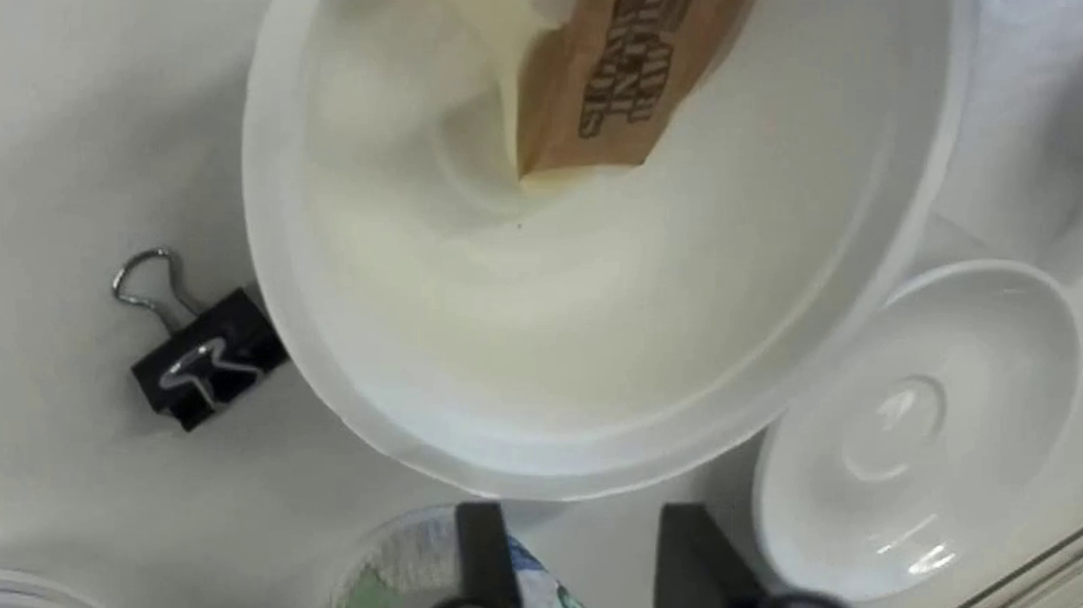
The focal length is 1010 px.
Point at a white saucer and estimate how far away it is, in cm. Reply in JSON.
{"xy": [907, 450], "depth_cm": 32.7}
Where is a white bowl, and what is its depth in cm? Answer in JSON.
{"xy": [558, 339], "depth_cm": 24.2}
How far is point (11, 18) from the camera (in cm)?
19.6
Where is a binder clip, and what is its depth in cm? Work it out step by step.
Location: (220, 350)
Opposite edges: (132, 256), (234, 397)
Apparent size = √((234 - 132)² + (397 - 256)²) = 174 px
Real size ≈ 4.0 cm
Depth = focal length · real size / apparent size = 1010 · 4.0 / 174 = 23.2 cm
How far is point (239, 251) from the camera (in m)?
0.232
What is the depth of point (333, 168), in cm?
21.5
